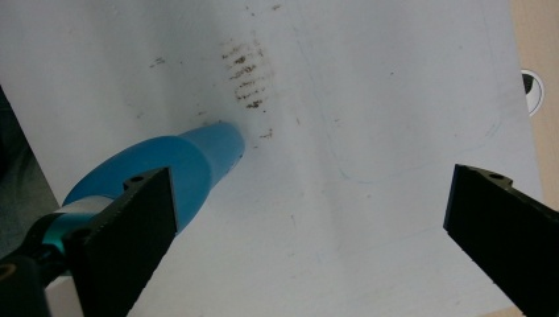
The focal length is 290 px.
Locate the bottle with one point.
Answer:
(178,164)

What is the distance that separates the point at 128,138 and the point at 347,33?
24.8cm

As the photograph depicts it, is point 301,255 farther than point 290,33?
Yes

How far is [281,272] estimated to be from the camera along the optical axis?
326 mm

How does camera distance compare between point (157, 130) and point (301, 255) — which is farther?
point (301, 255)

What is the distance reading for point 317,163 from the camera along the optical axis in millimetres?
304

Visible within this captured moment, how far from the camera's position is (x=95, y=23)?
281 mm

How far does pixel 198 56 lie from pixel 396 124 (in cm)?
21.3

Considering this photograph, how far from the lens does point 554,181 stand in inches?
12.57

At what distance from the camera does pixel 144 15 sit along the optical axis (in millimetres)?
279

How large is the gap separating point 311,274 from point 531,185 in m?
0.257

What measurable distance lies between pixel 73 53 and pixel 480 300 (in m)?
0.518

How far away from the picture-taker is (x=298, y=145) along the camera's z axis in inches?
11.83

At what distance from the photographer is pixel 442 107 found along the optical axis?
29.3 centimetres

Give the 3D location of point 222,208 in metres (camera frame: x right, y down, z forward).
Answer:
(-0.062, 0.054, 0.313)

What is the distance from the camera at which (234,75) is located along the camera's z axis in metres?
0.289

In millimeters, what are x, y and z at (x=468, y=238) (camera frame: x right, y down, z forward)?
(58, 25, 87)
